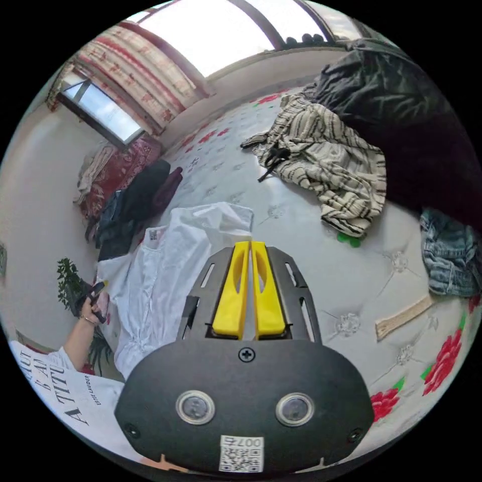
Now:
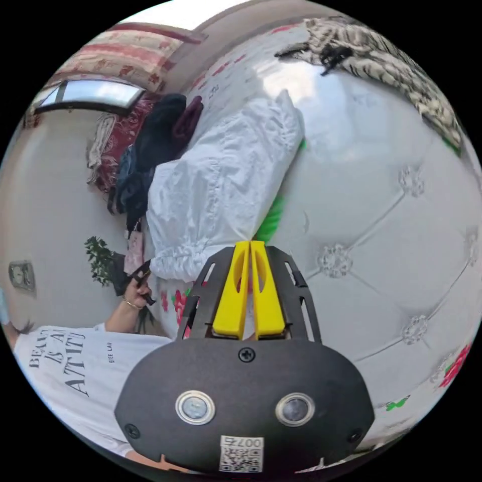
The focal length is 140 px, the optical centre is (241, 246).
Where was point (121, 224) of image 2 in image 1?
[93, 255]
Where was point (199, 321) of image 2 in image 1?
on the gripper
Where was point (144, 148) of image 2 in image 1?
[130, 206]
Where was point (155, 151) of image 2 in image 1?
[138, 211]
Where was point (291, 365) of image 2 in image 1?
on the gripper
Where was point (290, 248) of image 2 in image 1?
hidden
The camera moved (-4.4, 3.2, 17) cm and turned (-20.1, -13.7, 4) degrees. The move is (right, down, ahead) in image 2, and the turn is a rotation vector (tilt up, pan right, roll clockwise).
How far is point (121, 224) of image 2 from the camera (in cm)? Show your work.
Same point in image 1: (93, 255)
Lens distortion: too large to triangulate
Depth by eye ≈ 142.9 cm
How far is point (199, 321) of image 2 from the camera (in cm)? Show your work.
Same point in image 1: it moves with the camera, so can't triangulate
Depth by eye ≈ 6.1 cm
